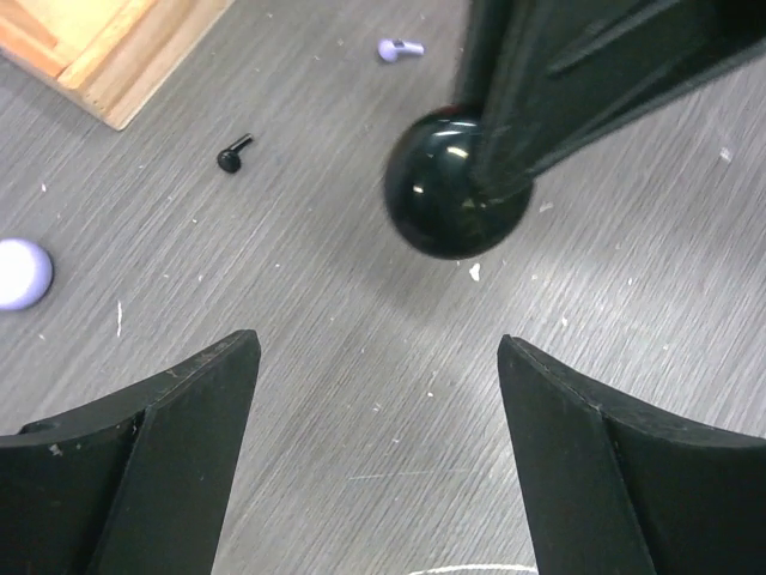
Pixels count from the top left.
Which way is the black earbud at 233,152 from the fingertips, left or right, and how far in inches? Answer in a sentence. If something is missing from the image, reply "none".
Seen from the wrist camera, the black earbud at 233,152 is offset from the fingertips by 4 inches left.
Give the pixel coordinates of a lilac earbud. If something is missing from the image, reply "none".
399,49
